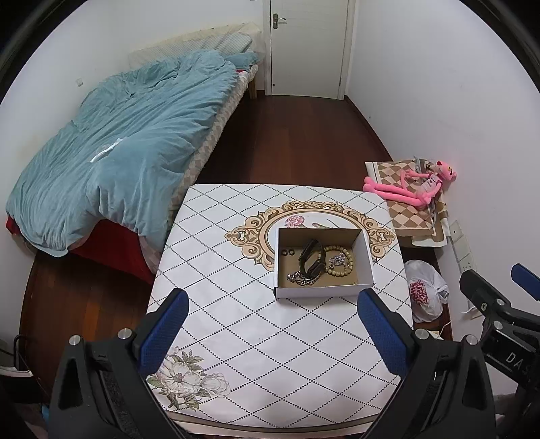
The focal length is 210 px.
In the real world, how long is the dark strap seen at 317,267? Approximately 3.2in.
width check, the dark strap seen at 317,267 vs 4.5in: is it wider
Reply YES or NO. NO.
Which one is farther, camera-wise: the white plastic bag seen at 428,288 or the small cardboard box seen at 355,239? The white plastic bag.
